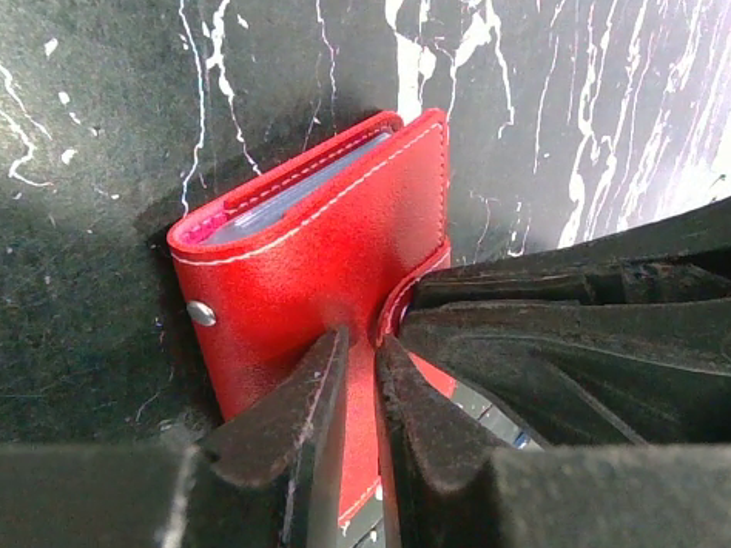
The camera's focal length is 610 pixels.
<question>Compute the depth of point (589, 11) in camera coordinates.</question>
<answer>235 mm</answer>
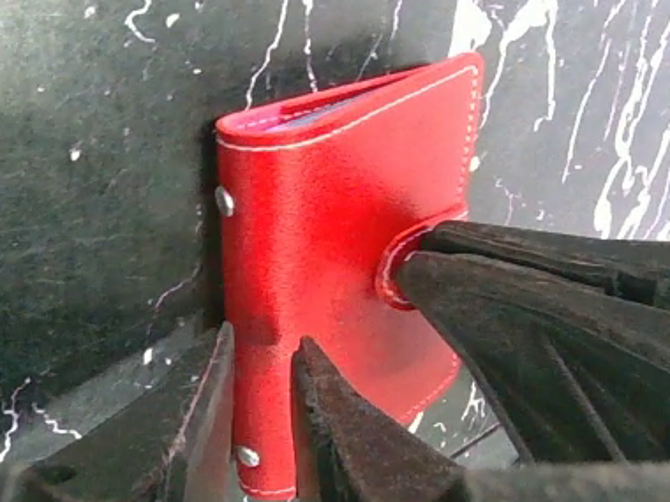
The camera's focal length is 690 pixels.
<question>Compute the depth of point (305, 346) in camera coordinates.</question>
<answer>133 mm</answer>
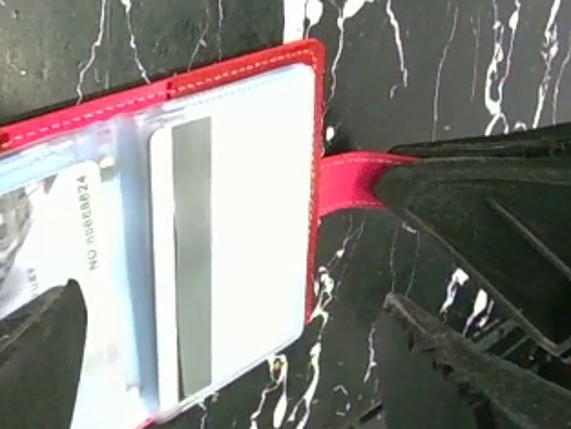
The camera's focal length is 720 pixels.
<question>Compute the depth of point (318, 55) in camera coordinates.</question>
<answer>213 mm</answer>
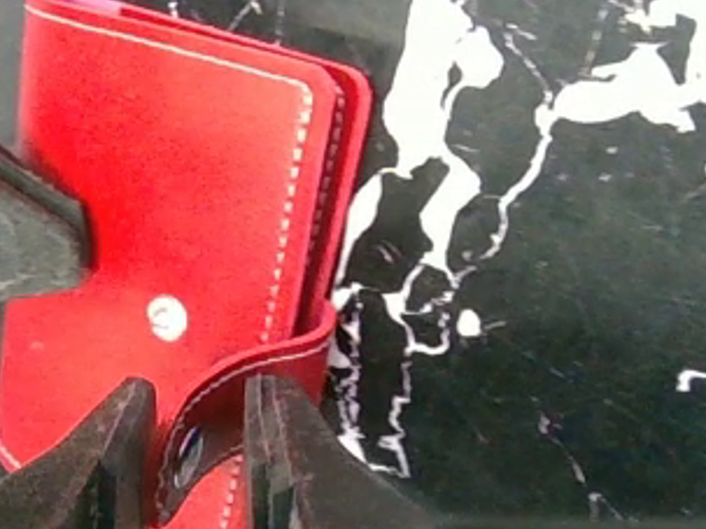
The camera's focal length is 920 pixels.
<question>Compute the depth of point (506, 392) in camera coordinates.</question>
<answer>157 mm</answer>
